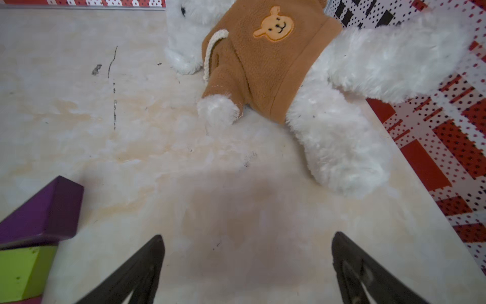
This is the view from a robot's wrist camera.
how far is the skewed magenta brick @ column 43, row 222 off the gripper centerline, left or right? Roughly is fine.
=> 138 mm left
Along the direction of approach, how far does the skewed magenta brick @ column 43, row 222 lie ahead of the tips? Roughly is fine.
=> 20 mm
